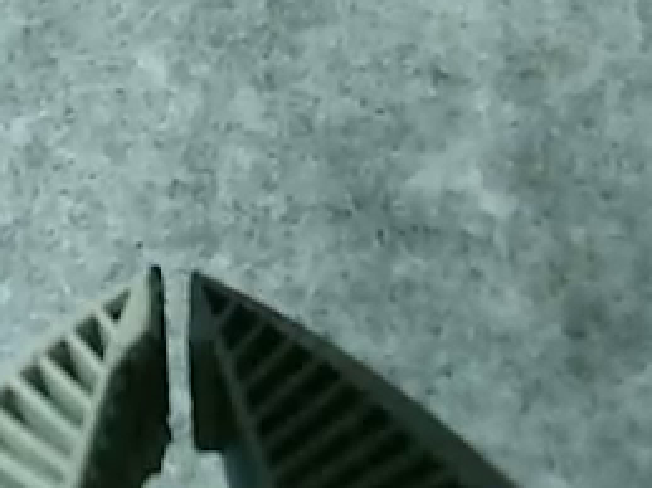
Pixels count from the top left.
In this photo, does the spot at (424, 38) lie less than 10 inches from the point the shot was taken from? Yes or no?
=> Yes.
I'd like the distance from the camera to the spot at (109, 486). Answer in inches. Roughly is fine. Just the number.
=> 4
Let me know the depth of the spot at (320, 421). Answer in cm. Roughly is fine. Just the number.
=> 11
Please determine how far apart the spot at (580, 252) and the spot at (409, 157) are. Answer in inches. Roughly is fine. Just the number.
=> 1
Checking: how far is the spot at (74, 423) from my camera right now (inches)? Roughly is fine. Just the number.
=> 4
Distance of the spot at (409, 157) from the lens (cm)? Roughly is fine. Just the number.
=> 16
